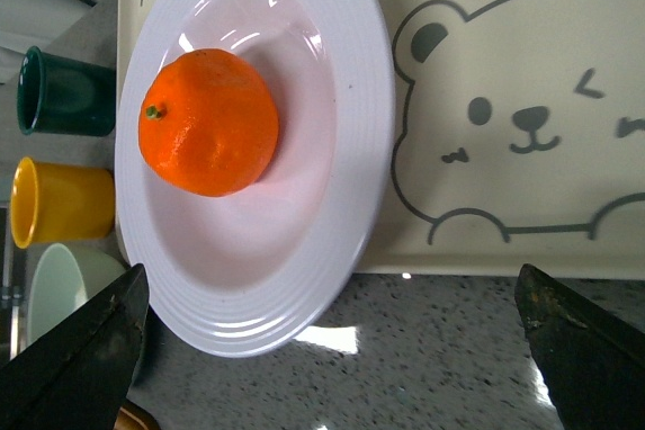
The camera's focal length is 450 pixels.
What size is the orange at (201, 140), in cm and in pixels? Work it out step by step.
Physical span: about 7.1 cm
Endpoints: (179, 186), (242, 59)
Span in pixels = sqrt((242 - 179)^2 + (186 - 59)^2) = 142 px
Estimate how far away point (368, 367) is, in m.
0.201
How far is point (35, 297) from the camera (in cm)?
37.3
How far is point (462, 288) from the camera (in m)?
0.173
